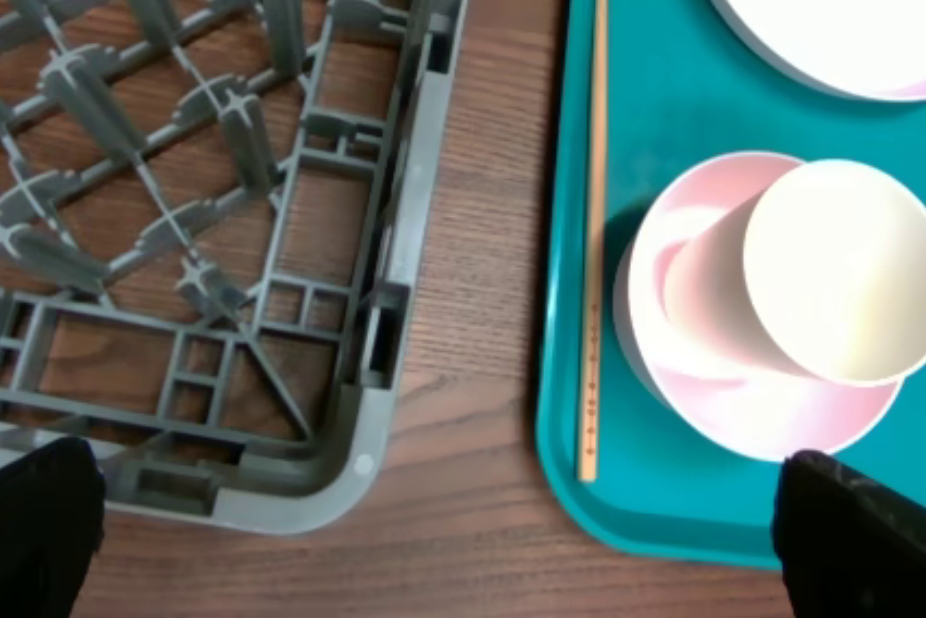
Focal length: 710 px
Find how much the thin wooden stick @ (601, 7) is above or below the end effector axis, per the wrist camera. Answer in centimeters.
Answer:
1.9 centimetres up.
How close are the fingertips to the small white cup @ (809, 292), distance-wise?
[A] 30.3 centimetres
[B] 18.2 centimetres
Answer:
[B]
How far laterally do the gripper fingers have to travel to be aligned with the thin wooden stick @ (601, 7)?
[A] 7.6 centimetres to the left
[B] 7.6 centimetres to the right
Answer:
[B]
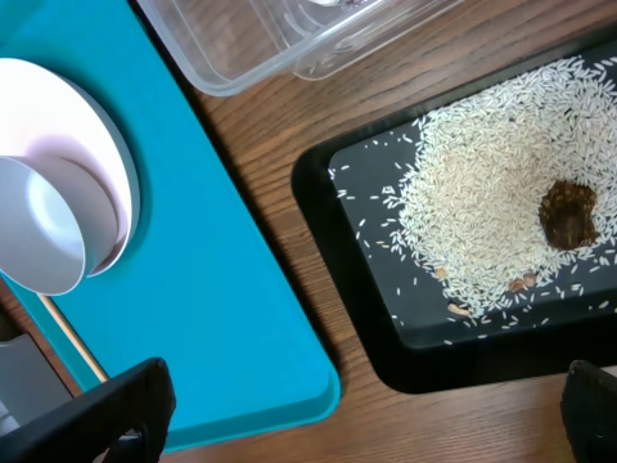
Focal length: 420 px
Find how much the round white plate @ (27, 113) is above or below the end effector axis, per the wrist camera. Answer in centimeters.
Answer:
1.5 centimetres up.
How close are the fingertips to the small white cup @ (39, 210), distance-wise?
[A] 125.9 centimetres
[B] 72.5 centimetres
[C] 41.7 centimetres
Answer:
[C]
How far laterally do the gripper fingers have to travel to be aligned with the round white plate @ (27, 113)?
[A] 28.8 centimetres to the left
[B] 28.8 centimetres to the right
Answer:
[A]
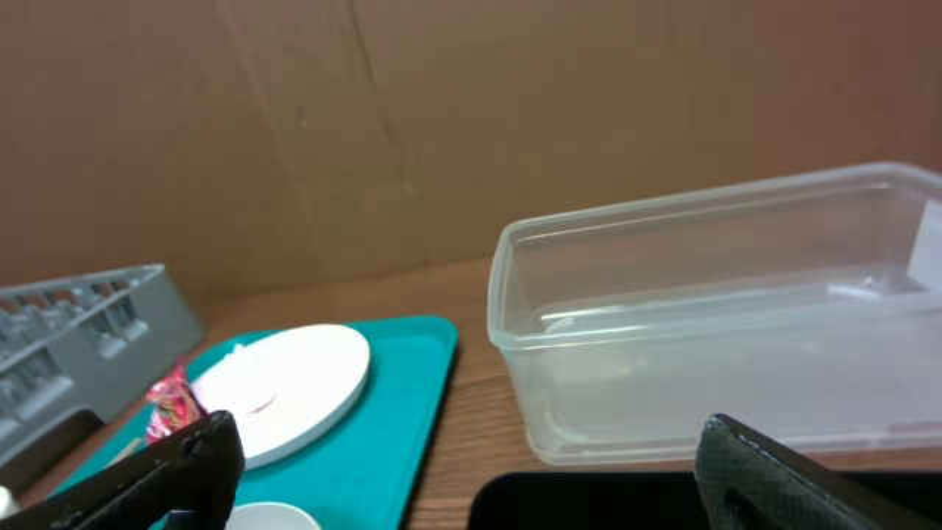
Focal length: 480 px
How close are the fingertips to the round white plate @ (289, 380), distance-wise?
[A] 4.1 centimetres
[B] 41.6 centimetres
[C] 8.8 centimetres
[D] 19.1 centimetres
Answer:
[B]
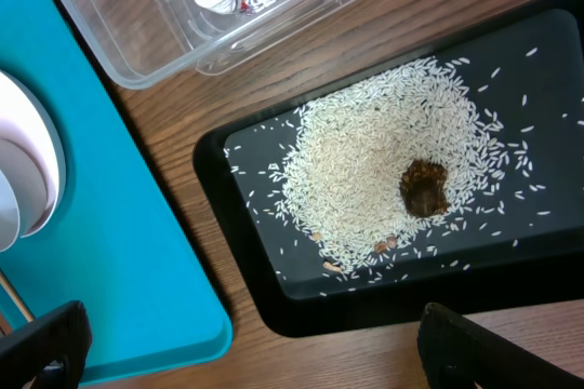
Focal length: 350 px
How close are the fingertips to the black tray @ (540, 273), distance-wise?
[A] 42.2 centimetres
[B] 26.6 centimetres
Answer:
[B]
